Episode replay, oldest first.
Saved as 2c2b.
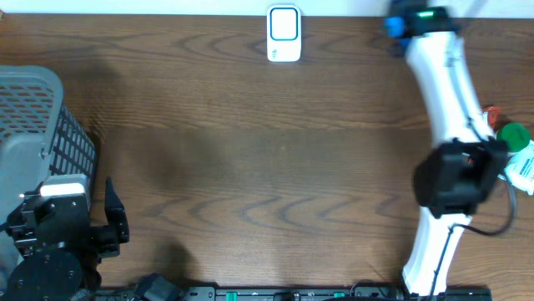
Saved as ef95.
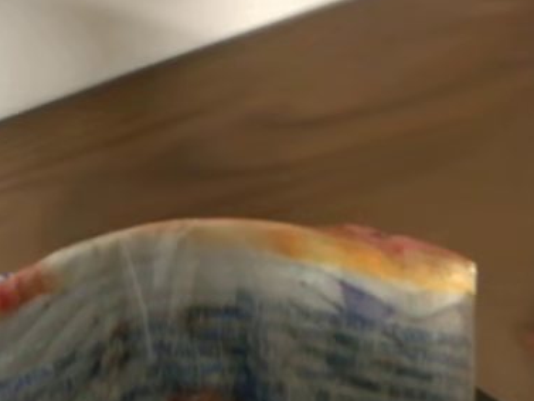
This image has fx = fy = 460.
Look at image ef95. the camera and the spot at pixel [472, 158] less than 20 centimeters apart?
nope
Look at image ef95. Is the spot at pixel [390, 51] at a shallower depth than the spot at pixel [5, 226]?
nope
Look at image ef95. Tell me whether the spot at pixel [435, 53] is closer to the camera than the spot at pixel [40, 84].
nope
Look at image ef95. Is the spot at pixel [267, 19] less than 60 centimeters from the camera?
yep
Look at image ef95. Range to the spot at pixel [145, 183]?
32.6 centimeters
